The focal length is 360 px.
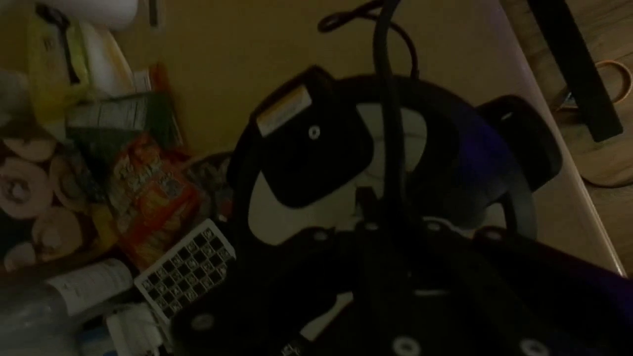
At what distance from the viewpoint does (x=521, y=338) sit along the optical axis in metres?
0.07

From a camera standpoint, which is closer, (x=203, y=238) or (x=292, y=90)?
(x=292, y=90)

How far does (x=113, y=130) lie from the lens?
0.63 metres

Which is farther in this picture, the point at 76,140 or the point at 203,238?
the point at 76,140

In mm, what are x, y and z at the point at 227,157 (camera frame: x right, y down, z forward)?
(-145, -34, 580)

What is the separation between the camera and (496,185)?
10.51 inches

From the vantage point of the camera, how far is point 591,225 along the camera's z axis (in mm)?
485

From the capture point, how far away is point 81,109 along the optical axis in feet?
2.12

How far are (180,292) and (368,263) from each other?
595mm

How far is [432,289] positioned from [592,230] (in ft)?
1.65

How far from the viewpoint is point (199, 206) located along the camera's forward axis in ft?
1.93

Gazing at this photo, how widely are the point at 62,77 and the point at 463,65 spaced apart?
66.7 centimetres

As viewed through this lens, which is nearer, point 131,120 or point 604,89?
point 131,120

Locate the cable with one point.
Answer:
(381, 53)

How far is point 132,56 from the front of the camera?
2.169 ft

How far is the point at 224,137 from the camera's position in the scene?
2.031 ft

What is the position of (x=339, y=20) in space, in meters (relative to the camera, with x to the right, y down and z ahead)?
(0.032, -0.241, 0.551)

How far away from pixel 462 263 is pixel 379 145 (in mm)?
194
